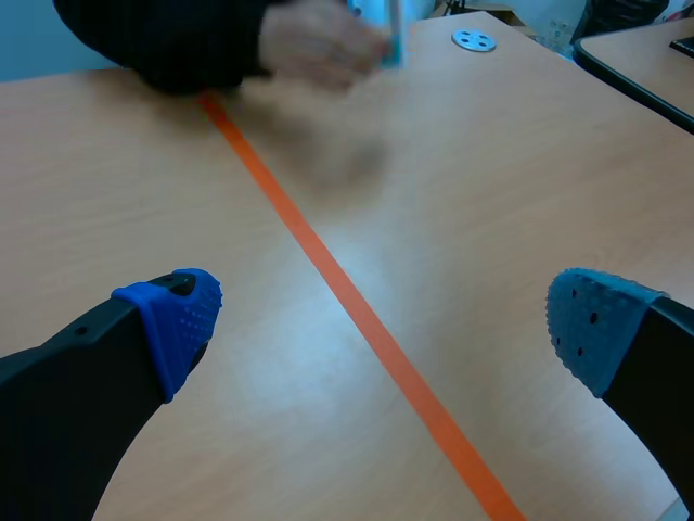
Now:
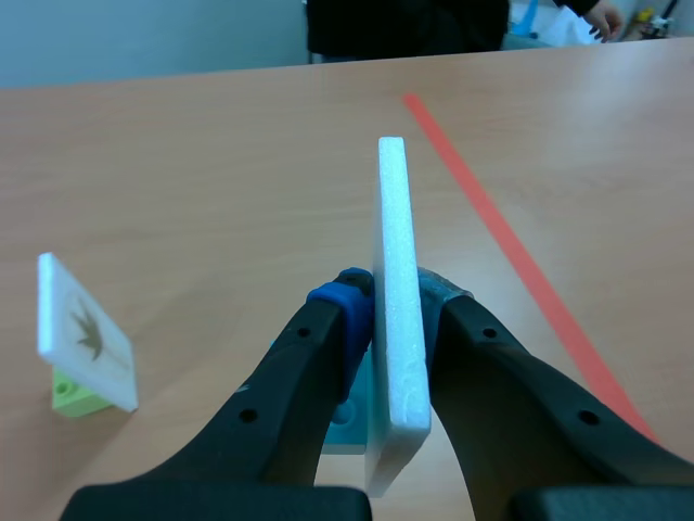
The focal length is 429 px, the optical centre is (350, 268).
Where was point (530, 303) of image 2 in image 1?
[305, 259]
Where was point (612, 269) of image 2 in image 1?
[372, 219]
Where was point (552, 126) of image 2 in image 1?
[327, 103]
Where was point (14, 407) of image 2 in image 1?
out of view
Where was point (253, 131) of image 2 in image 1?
[34, 145]
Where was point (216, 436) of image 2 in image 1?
on the gripper
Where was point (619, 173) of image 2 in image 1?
[382, 137]
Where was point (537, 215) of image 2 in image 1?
[312, 184]
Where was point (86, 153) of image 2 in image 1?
out of view
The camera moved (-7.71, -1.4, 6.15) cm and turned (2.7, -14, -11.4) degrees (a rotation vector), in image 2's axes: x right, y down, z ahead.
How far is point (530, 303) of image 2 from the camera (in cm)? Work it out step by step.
Same point in image 1: (305, 259)
Lens distortion: small
Without the rotation = (305, 259) rotated by (-2.7, 14, 11.4) degrees = (410, 281)
Parallax in x = 410 - 530 = -120 px
Pixels from centre = 410 - 350 = 60 px
Depth = (focal length · move right - pixels from centre · move ahead) / parallax = (429 · (-7.71) - 60 · 6.15) / (-120) = (-3307.59 - 369) / (-120) = -3676.59 / (-120) = 30.6 cm
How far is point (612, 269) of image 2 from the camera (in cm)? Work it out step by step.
Same point in image 1: (372, 219)
Lens distortion: small
Without the rotation = (372, 219) rotated by (-2.7, 14, 11.4) degrees = (487, 254)
Parallax in x = 487 - 612 = -125 px
Pixels from centre = 487 - 350 = 137 px
Depth = (focal length · move right - pixels from centre · move ahead) / parallax = (429 · (-7.71) - 137 · 6.15) / (-125) = (-3307.59 - 842.55) / (-125) = -4150.14 / (-125) = 33.2 cm
